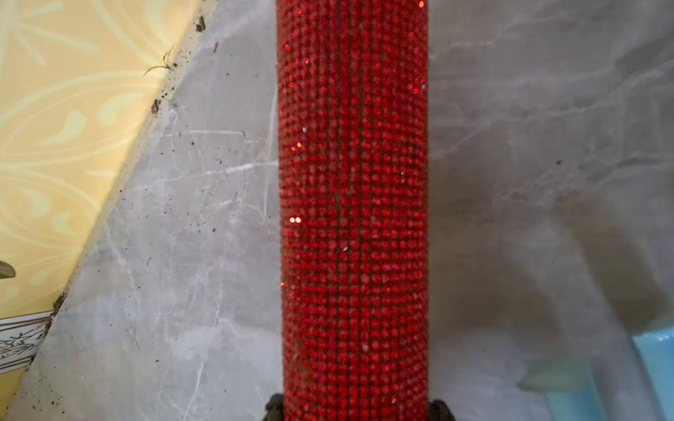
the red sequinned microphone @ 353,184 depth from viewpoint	0.065 metres
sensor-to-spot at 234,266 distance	0.172 metres
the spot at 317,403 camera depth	0.063 metres
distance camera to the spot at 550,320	0.096 metres
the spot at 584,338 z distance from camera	0.091 metres
